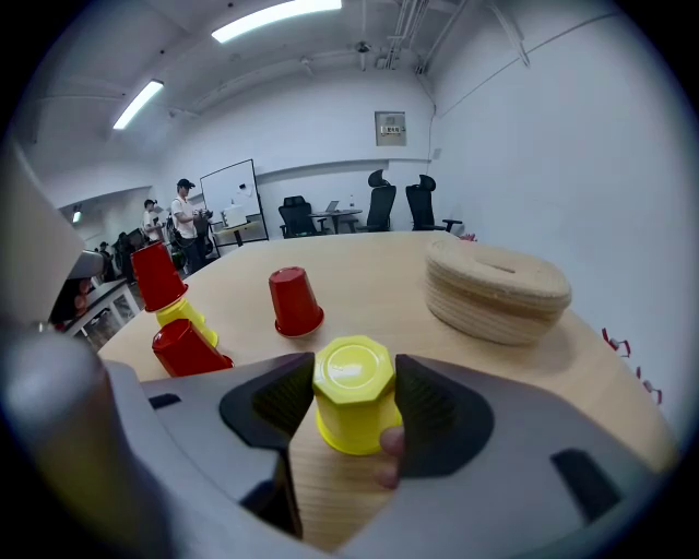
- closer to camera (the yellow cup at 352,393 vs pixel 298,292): the yellow cup at 352,393
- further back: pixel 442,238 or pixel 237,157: pixel 237,157
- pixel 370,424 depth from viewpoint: 76 mm
